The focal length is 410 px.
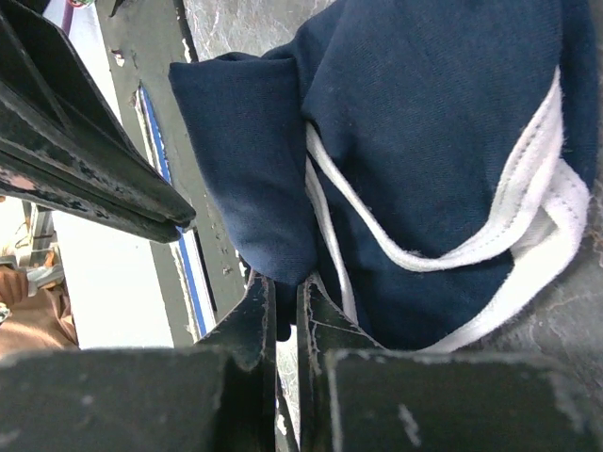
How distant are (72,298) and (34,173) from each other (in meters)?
0.620

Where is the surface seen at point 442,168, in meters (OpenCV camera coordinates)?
(0.034, -0.014, 0.100)

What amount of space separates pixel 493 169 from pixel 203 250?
171mm

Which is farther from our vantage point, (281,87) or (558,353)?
(281,87)

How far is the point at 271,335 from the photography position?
0.280 feet

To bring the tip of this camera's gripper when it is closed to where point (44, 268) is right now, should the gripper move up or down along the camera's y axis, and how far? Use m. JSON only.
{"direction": "down", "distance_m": 0.083}

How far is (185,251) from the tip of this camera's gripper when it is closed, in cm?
11.4

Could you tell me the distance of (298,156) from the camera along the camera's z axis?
5.04 inches

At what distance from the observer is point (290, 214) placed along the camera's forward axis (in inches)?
4.93

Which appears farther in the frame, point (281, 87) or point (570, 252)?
point (281, 87)

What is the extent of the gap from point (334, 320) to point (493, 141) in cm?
5.2

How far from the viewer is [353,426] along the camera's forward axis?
31 mm

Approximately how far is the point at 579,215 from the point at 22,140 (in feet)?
0.387

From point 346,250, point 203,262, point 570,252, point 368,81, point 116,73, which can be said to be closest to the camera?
point 570,252

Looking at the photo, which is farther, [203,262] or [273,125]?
[203,262]

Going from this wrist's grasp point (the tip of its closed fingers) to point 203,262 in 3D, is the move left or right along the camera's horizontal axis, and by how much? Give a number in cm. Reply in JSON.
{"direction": "left", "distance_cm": 5.2}

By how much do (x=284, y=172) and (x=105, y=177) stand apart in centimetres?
5.0

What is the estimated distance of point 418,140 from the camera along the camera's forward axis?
10.2cm

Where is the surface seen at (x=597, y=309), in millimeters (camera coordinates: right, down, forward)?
(60, 17, 83)

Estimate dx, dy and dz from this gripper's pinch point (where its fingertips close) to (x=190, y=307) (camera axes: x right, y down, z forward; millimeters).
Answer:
(-62, 31, 92)

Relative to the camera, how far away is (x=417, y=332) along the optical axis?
4.63 inches

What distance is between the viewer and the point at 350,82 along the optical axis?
0.363 ft

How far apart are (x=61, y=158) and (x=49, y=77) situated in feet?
0.156

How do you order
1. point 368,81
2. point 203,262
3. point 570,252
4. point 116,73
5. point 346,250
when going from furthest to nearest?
point 116,73, point 203,262, point 346,250, point 368,81, point 570,252

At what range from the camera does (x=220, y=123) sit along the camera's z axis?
0.387 ft

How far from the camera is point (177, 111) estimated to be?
0.739 feet

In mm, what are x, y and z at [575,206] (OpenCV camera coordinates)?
(53, -4, 80)
